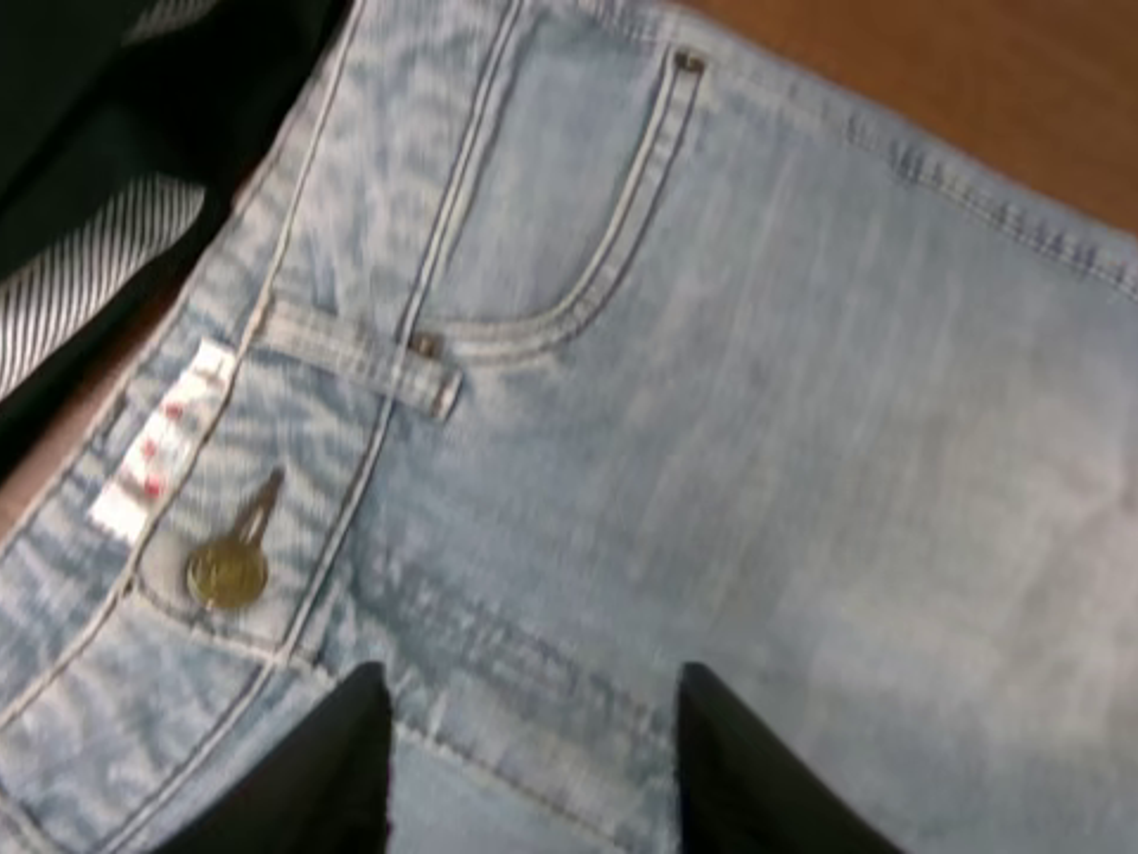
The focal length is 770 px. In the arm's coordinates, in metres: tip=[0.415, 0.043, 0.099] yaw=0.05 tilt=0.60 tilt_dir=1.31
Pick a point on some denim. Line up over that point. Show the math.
Denim: pixel (710, 390)
Spot straight below the gripper: (448, 603)
Offset right in the picture ≈ 0.075 m
Offset up in the picture ≈ 0.059 m
Picture right, in the arm's axes = (cos(yaw), sin(yaw)) = (cos(0.05), sin(0.05)) = (0.999, 0.050)
Picture up, in the arm's axes = (-sin(yaw), cos(yaw)) = (-0.050, 0.999)
Move = offset right × picture right + offset up × picture up = 0.075 × (0.999, 0.050) + 0.059 × (-0.050, 0.999) = (0.072, 0.063) m
Goal = tip + move = (0.415, 0.043) + (0.072, 0.063) = (0.487, 0.106) m
Length of the move = √(0.072² + 0.063²) = 0.096 m
Lined up before moving (within 0.02 m)? 0.096 ≥ 0.02, so no
